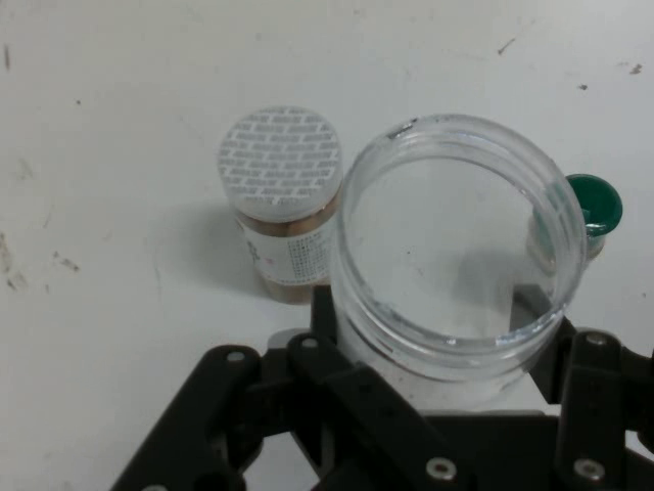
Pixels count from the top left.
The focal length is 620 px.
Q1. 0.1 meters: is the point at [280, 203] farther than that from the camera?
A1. Yes

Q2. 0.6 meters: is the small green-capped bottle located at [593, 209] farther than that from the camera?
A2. No

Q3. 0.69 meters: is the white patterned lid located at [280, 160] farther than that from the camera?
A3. No

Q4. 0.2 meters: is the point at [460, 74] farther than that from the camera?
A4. Yes

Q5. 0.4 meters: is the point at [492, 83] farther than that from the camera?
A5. Yes

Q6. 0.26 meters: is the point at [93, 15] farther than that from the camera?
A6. Yes

